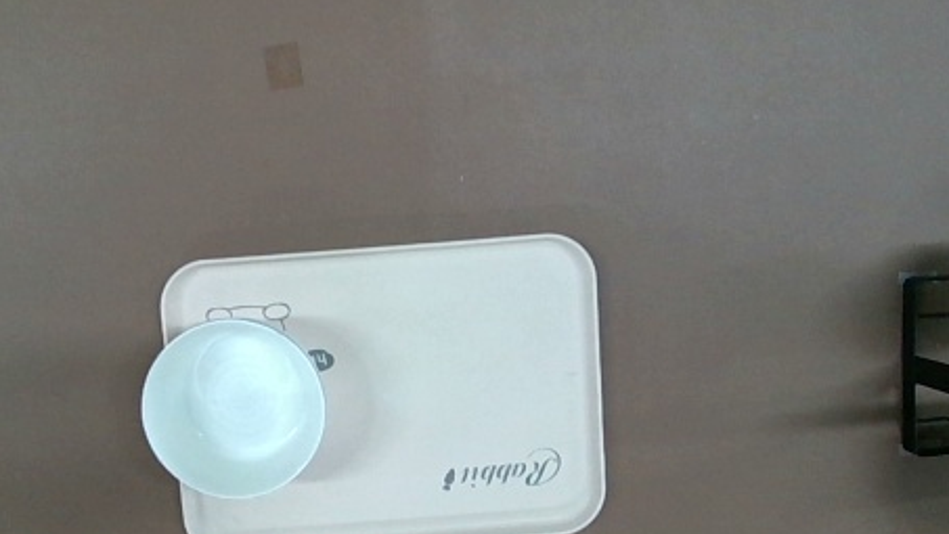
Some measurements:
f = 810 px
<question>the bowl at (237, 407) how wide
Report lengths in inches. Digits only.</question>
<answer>4.7</answer>
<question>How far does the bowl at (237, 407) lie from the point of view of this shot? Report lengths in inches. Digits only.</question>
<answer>22.4</answer>
